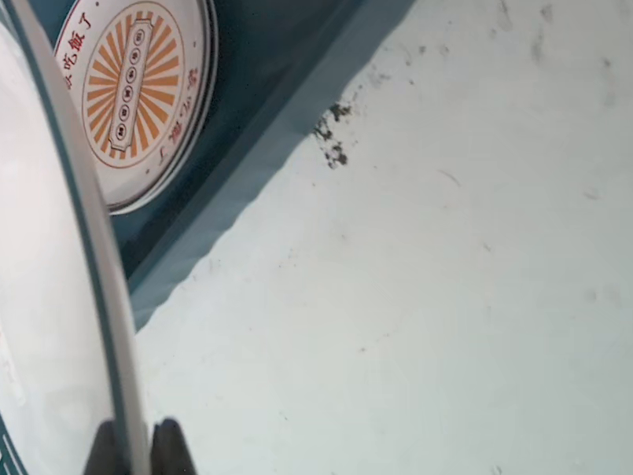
If I'm looking through this camera, how far away is the point at column 616, row 458? Report lengths in centimeters. Roughly is fine. Number only. Answer: 25
What distance separates the point at column 470, row 315 from the camera? Report lengths in centimeters. Roughly is fine. Number only. Answer: 27
Report the depth value at the point at column 469, row 321. Report lengths in centimeters. Roughly is fine. Number only. Answer: 27
